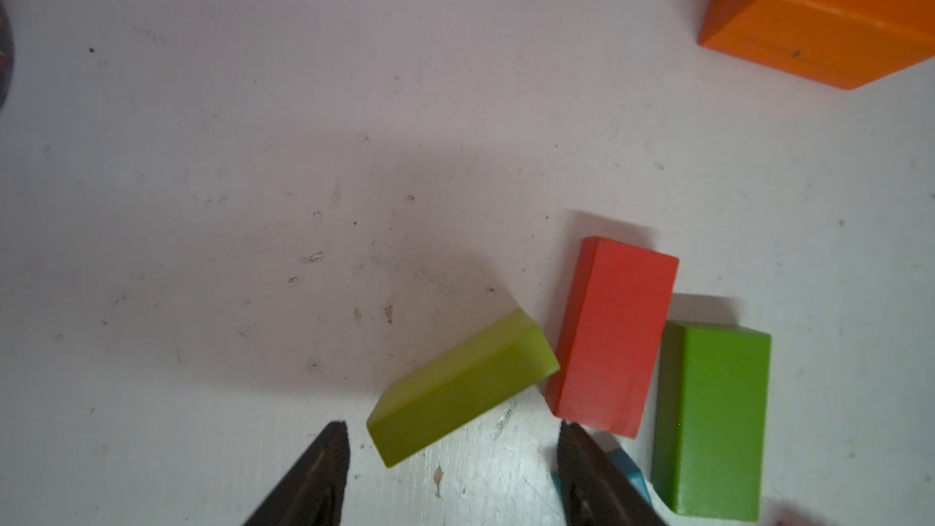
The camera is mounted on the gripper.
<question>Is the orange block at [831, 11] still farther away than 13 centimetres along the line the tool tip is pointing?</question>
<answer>Nope.</answer>
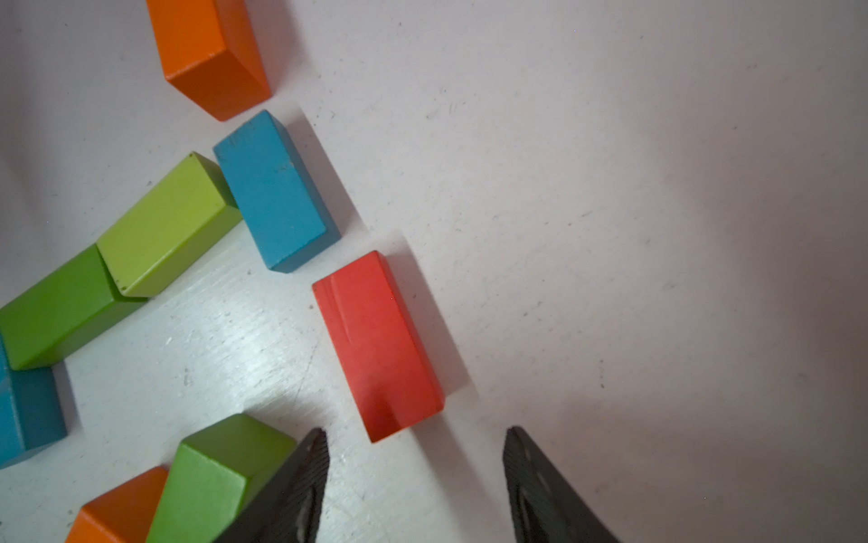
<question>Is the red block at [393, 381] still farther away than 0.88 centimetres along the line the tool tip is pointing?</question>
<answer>Yep.</answer>
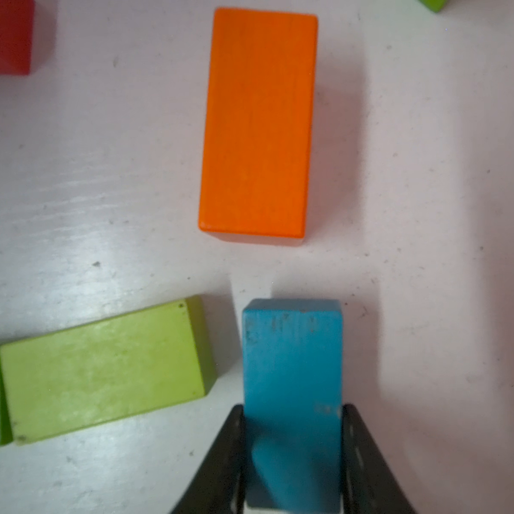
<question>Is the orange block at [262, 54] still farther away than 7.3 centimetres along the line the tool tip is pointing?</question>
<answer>Nope.</answer>
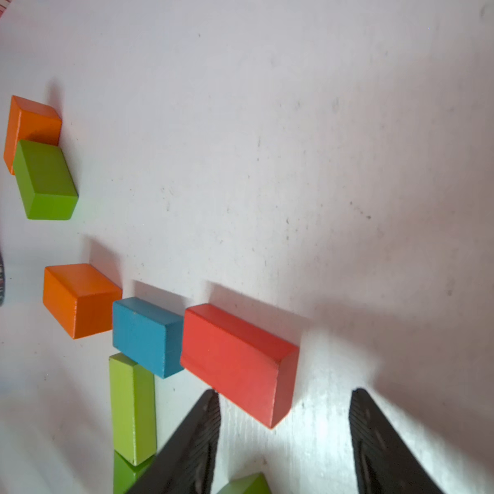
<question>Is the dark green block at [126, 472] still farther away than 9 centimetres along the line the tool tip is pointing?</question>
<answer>Nope.</answer>
